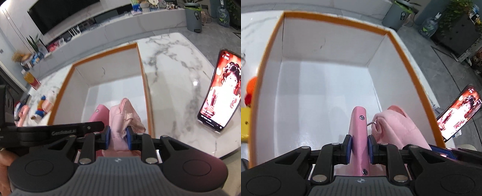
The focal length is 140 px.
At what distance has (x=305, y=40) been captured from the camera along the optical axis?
230 mm

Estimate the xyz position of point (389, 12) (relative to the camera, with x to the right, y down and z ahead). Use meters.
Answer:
(0.344, -1.064, 1.431)

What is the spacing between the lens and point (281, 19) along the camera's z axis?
0.161 m

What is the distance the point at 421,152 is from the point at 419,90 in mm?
130

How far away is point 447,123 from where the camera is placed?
263mm

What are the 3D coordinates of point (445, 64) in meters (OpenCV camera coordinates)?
(1.348, -0.564, 1.857)

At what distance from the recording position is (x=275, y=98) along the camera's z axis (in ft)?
0.638

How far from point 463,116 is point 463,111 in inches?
0.46

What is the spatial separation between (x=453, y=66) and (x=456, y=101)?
2367 mm

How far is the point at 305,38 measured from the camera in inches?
8.87

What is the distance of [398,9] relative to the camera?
4.361 feet

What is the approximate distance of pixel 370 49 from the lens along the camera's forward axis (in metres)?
0.285

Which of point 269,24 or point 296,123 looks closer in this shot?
point 296,123

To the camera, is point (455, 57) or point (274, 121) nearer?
point (274, 121)

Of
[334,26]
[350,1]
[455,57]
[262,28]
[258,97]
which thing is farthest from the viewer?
[455,57]

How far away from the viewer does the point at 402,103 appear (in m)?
0.224

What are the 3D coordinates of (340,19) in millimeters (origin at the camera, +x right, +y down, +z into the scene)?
(-38, -140, 213)

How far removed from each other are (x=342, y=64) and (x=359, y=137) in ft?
0.694

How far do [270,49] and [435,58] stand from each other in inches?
81.05

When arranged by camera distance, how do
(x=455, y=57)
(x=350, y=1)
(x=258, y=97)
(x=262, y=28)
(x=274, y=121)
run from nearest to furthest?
(x=258, y=97), (x=274, y=121), (x=262, y=28), (x=350, y=1), (x=455, y=57)

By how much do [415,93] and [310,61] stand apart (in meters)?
0.211

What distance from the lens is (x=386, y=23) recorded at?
152.6 centimetres
